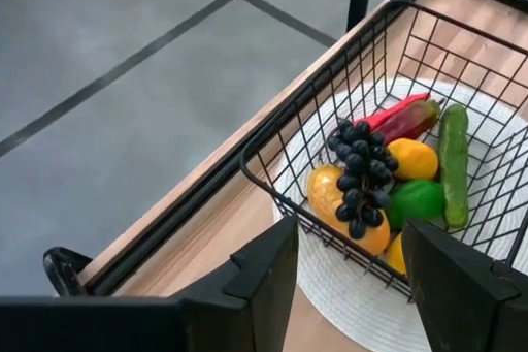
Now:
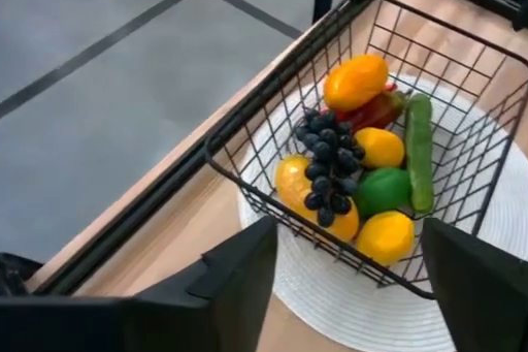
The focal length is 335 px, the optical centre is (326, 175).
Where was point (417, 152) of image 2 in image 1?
[451, 164]
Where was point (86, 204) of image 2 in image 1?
[126, 204]
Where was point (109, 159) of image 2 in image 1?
[148, 162]
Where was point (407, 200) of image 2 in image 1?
[441, 214]
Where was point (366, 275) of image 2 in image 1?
[397, 289]
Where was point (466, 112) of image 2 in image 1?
[504, 123]
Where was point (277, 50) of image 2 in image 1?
[311, 58]
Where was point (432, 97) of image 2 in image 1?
[468, 108]
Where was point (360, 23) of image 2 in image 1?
[394, 32]
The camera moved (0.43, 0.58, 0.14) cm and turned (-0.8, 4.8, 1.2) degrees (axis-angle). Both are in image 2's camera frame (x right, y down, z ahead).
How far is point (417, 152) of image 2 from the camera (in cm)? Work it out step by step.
In image 1: (451, 164)
Lens distortion: small
Without the rotation = (451, 164) rotated by (0.8, -4.8, -1.2) degrees = (420, 157)
Parallax in y = 157 - 152 = 5 px, too small to triangulate
Estimated depth ≈ 39.1 cm
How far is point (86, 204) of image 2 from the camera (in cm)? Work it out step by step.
In image 1: (126, 204)
Lens distortion: small
Without the rotation = (126, 204) rotated by (0.8, -4.8, -1.2) degrees = (87, 206)
Parallax in y = 206 - 204 = 2 px, too small to triangulate
Estimated depth ≈ 123.9 cm
